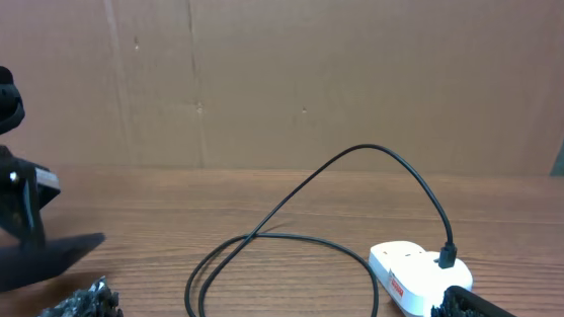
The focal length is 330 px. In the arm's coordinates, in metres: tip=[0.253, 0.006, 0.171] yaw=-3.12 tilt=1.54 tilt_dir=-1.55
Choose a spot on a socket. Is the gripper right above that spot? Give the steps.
Socket: at (407, 279)
Where the gripper would land: below the image
Gap right in the image ≈ 0.111 m
Gap up in the image ≈ 0.156 m
Image right, in the arm's axes = (cos(yaw), sin(yaw)) = (cos(-3.12), sin(-3.12)) = (-1.000, -0.022)
Image up, in the arm's axes = (-sin(yaw), cos(yaw)) = (0.022, -1.000)
Move = gap right · image right + gap up · image up = 0.111 · (-1.000, -0.022) + 0.156 · (0.022, -1.000) = (-0.108, -0.158) m
Goal = tip + move = (0.253, 0.006) + (-0.108, -0.158) = (0.145, -0.152) m
Distance to move = √((-0.108)² + (-0.158)²) = 0.191 m
Lined up (within 0.02 m)? 0.191 ≥ 0.02, so no
